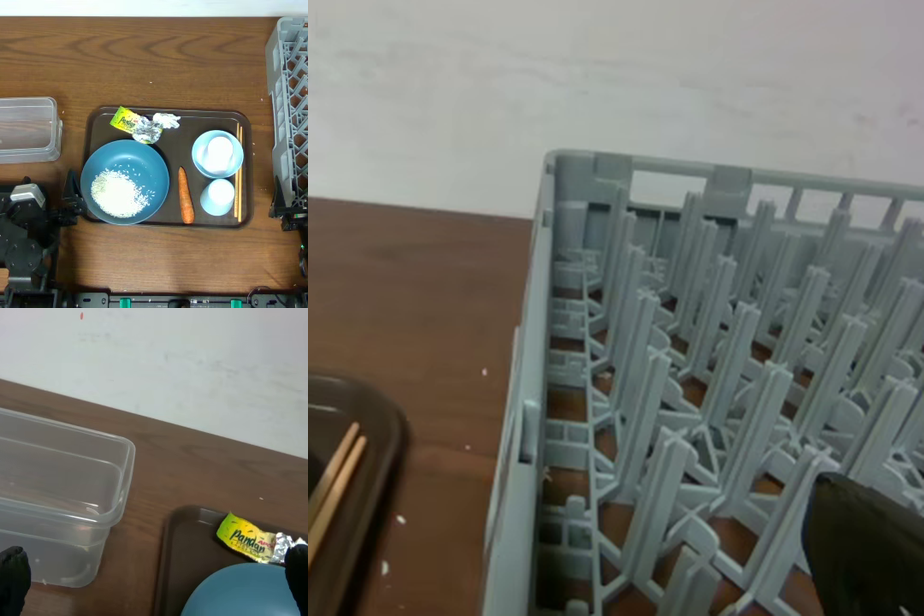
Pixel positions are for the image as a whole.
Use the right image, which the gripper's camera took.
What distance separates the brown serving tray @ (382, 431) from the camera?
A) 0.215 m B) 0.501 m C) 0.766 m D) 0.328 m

D

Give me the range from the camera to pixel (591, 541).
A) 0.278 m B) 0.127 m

A

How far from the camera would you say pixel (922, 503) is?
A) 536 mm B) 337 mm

B

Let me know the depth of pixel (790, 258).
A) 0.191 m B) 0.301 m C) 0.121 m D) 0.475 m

D

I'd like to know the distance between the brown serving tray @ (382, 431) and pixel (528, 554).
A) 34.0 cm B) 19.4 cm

B

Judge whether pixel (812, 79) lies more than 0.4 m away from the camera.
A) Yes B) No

A

